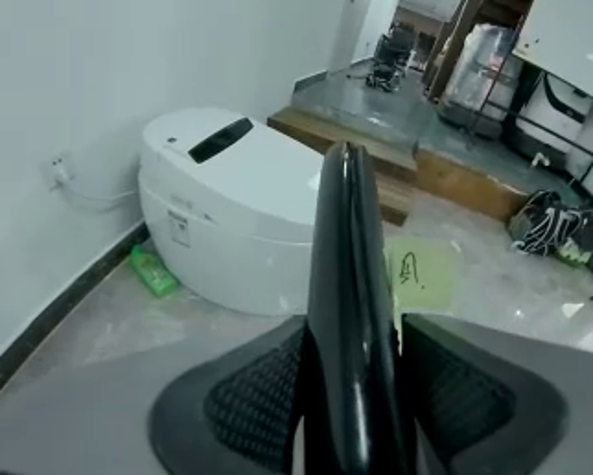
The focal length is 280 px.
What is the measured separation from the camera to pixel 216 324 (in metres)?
0.946

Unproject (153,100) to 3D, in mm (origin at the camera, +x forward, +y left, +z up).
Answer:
(827, 491, 428)

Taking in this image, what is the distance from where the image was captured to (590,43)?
3.604ft

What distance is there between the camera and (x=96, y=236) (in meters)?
0.862

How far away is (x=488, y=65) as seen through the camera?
6.219ft

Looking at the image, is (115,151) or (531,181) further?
(531,181)

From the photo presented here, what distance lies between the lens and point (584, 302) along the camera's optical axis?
124.3 centimetres

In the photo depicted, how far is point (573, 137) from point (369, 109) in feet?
7.105

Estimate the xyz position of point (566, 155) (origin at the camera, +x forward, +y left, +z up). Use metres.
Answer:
(1.949, -2.739, 0.722)

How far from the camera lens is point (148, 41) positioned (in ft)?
2.198

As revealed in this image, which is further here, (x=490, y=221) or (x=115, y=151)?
(x=490, y=221)

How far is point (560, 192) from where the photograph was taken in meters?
1.712

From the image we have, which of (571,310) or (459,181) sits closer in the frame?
(571,310)

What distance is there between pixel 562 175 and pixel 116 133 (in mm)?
3495

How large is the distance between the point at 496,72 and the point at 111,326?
10.449 ft

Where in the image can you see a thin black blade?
(352, 295)

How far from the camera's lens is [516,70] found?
5.946 feet

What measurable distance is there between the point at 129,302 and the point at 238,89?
1046mm
